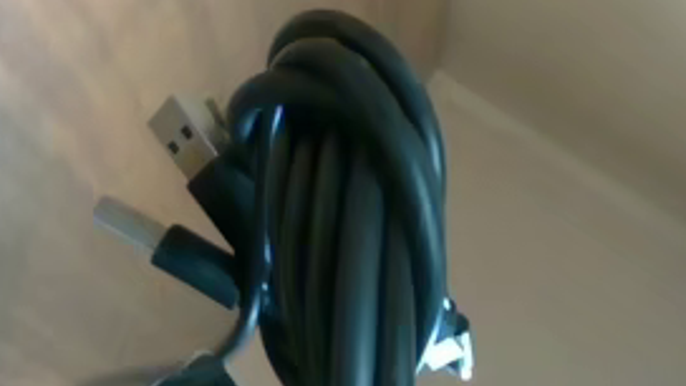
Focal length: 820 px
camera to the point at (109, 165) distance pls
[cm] Approximately 47 cm.
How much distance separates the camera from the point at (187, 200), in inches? Approximately 23 in.
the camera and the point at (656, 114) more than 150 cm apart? No.
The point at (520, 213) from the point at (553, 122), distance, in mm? Approximately 111 mm.
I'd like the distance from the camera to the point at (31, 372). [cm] Approximately 53 cm.
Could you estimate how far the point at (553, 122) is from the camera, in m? Approximately 0.92 m.
